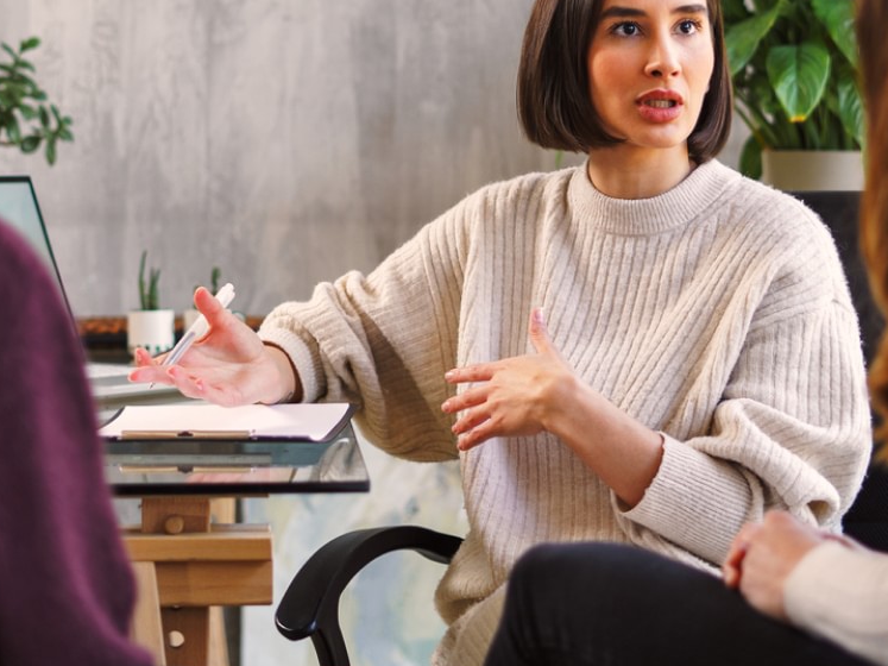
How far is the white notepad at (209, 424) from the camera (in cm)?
187.6
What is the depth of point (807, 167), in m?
3.285
